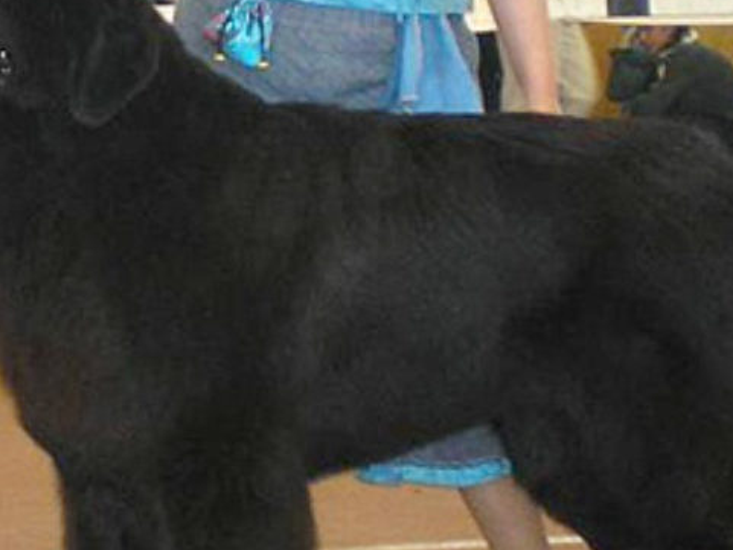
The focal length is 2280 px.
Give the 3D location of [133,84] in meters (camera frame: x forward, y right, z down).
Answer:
(2.79, -0.28, -0.23)

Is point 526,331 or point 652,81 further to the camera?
point 652,81

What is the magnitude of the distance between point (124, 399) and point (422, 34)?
85cm

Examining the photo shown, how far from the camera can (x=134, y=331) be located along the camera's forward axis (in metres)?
2.81

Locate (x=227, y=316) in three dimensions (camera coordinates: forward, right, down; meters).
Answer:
(2.84, -0.17, 0.05)

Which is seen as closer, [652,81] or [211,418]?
[211,418]

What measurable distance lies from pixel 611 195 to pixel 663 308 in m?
0.16

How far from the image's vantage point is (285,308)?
113 inches

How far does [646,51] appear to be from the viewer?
1034cm

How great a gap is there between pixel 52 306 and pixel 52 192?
14 cm

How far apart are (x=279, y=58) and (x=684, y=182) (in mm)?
602

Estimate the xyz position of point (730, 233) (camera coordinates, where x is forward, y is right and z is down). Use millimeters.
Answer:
(3076, 490, -55)

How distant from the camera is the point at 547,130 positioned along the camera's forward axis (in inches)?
121

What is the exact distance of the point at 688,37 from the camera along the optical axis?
1025 cm

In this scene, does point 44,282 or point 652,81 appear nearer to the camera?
point 44,282

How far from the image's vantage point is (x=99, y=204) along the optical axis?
2836 millimetres

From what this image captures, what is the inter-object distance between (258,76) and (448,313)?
51 centimetres

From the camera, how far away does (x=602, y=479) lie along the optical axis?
314cm

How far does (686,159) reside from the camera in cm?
310

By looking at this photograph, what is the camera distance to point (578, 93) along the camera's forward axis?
711 cm

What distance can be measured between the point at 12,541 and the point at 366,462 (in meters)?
1.38
